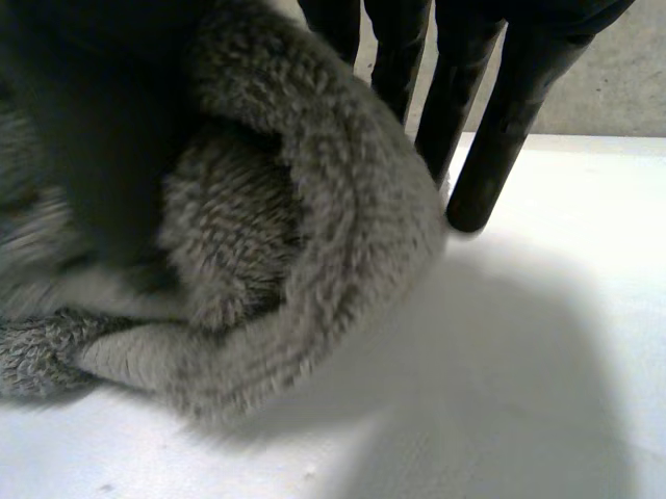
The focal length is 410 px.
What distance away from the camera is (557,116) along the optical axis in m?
0.537

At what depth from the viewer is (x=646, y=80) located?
477 mm

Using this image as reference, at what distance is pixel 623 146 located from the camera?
0.436 m

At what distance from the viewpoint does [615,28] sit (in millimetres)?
475

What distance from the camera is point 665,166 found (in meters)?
0.318
